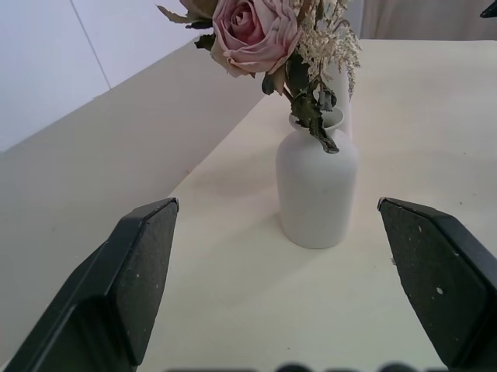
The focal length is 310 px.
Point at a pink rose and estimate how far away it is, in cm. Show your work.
Pixel: (258, 34)
Endpoints: (216, 38), (298, 38)
Size in the image = 298 − 216 = 82 px
Actual size ≈ 4.6 cm
Distance from the camera = focal length × actual size ÷ size in the image = 310 × 4.6 ÷ 82 = 17.4 cm
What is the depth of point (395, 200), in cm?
9.6
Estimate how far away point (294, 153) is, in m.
0.259
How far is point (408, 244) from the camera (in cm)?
8.6
